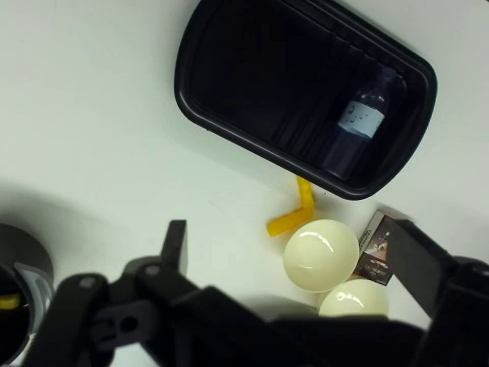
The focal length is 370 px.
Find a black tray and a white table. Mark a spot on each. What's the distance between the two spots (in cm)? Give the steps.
Black tray: at (252, 71), depth ≈ 36.7 cm
White table: at (89, 122), depth ≈ 36.0 cm
Offset in the image plane ≈ 16.5 cm
Depth offset = 36.7 - 36.0 = 0.7 cm
Distance = √(offset in the image plane² + depth offset²) = √(16.5² + 0.7²) = 16.5 cm
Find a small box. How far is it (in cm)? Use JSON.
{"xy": [374, 257], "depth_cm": 41.3}
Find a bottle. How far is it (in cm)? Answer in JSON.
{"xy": [361, 121], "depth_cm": 35.6}
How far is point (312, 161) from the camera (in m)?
0.39
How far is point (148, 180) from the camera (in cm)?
38.0
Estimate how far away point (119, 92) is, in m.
0.36
